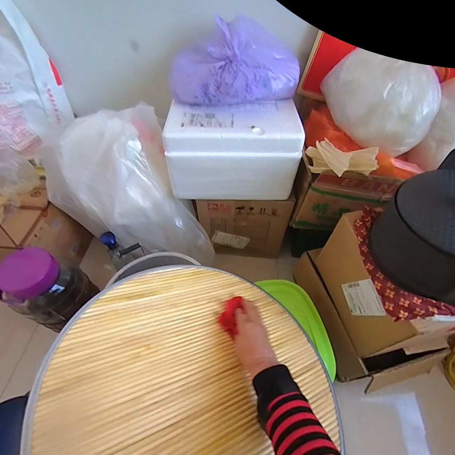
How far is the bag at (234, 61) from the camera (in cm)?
64.2
